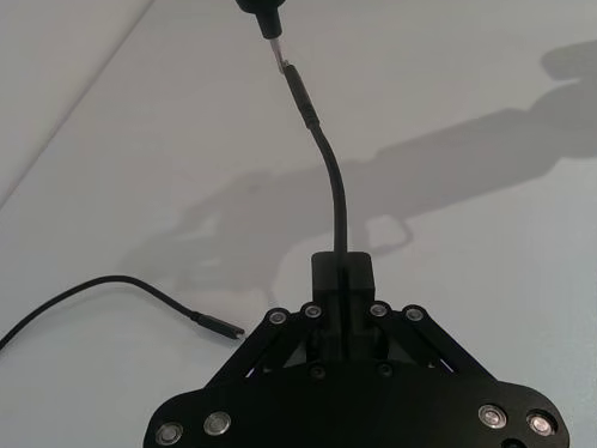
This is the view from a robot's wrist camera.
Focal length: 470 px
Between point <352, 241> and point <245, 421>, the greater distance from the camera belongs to point <352, 241>.
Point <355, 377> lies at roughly 10.8 cm from the camera.
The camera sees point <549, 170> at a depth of 31.8 cm.
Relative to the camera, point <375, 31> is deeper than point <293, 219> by 14.1 cm.
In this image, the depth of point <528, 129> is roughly 34.5 cm.
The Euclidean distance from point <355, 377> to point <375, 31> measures 44.6 cm.
